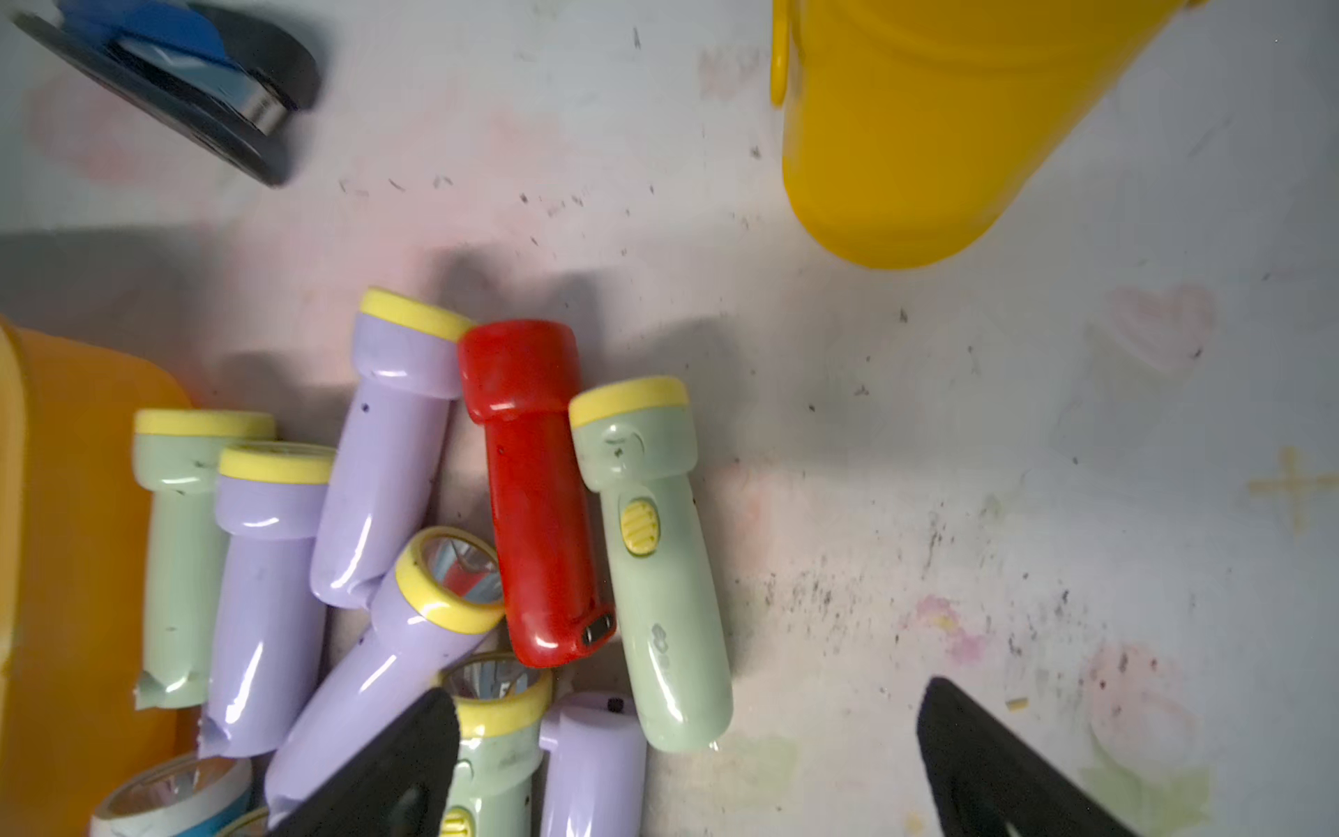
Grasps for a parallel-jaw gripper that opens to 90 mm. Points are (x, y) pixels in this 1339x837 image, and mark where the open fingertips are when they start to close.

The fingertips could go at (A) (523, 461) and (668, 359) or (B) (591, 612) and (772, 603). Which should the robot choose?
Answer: B

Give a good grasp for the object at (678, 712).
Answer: [[602, 567], [736, 535]]

